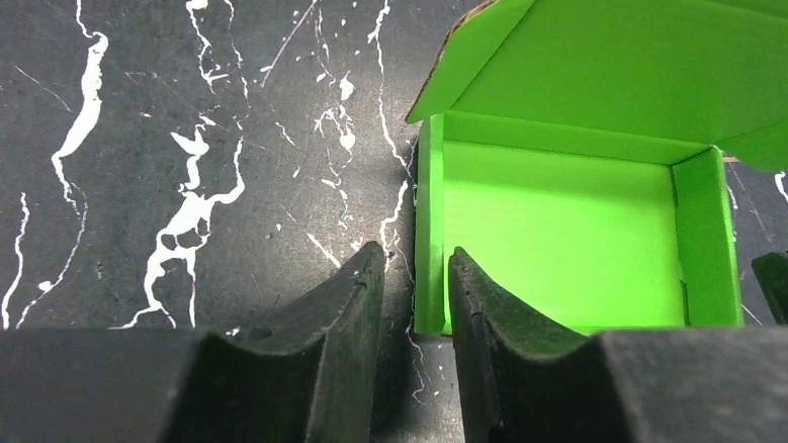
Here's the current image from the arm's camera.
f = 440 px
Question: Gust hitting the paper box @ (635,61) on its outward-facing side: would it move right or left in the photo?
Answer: left

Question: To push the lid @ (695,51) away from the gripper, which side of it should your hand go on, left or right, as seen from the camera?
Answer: left

